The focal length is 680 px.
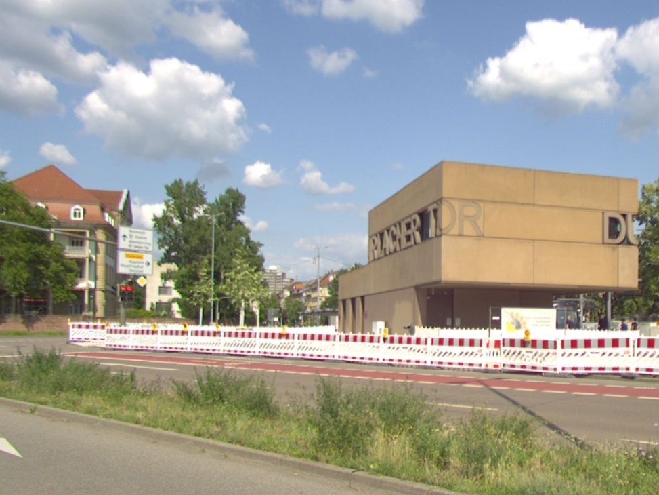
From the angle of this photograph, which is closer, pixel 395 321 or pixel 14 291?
pixel 395 321

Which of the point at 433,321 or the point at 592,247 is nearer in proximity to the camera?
the point at 592,247

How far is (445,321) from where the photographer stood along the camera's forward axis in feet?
97.8

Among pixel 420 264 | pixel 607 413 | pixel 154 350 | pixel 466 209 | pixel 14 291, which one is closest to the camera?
pixel 607 413

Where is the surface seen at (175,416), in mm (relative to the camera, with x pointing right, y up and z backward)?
(-2224, -2409, -10172)

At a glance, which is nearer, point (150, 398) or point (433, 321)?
point (150, 398)

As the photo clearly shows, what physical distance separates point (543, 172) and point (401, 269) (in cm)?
806

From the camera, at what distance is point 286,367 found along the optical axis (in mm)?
22283

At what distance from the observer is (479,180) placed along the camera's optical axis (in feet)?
88.1

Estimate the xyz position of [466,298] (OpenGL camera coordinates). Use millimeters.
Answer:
(6244, -2188, -29892)

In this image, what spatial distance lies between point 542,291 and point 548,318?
2.11 metres

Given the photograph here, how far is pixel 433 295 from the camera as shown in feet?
94.1

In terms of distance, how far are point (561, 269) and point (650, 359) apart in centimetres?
506

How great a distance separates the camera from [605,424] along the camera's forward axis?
950cm

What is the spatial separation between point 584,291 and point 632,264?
7.67 ft

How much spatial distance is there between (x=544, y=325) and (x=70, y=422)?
21.7 meters

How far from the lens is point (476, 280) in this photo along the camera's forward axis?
2630cm

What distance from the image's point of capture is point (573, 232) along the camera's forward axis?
27322 mm

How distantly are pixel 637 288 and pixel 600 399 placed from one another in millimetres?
17200

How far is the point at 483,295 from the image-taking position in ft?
98.7

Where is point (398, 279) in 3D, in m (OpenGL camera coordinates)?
(3.38, -1.49, -32.31)

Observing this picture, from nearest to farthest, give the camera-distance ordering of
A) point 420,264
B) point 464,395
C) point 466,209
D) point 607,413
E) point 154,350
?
point 607,413 → point 464,395 → point 466,209 → point 420,264 → point 154,350

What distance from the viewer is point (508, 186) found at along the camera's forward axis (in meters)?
27.0
